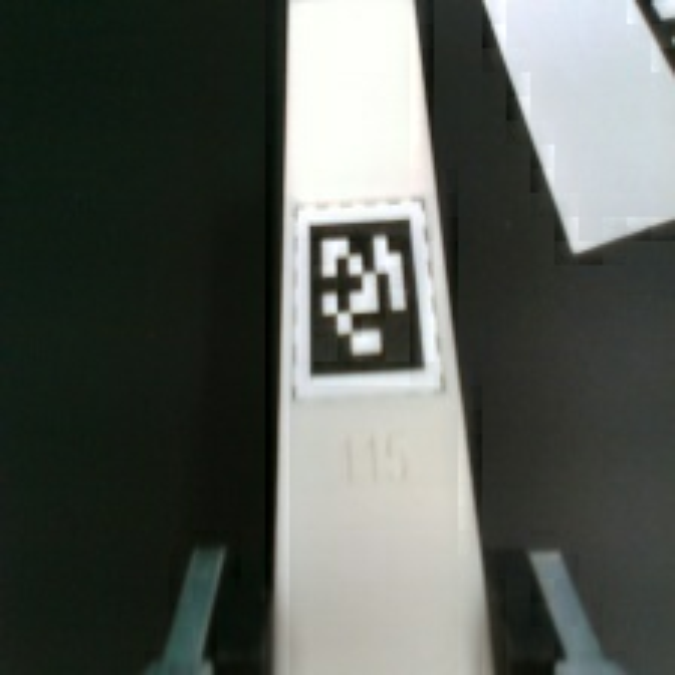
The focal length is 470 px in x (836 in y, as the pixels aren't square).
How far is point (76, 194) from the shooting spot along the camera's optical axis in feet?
0.462

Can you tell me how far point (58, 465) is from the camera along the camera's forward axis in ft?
0.367

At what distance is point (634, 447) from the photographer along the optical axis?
0.372ft

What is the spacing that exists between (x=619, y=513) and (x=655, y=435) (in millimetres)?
17

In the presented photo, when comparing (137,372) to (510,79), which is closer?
(137,372)

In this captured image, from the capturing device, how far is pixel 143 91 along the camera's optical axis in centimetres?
15.6

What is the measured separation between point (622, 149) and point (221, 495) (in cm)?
13.0

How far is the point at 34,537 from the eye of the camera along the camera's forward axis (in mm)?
106

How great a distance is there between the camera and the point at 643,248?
0.437 ft

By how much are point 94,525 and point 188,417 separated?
2.4cm

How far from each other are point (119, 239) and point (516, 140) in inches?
4.70

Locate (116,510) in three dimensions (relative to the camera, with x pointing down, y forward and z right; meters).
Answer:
(0.023, 0.108, -0.051)

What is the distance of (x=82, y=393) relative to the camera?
0.118m

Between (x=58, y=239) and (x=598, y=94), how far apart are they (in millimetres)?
167

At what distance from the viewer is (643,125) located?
0.491ft

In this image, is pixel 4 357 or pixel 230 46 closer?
pixel 4 357

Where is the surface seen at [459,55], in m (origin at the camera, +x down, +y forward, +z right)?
(-0.053, 0.162, 0.040)

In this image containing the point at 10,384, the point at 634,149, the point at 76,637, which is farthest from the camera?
the point at 634,149

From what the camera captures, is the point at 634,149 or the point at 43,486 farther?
the point at 634,149

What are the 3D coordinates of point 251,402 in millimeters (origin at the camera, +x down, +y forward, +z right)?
(10, 117, -22)

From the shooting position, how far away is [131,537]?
10.6 cm

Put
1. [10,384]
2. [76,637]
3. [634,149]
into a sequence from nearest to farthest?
[76,637]
[10,384]
[634,149]

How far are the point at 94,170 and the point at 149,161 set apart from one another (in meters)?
0.016
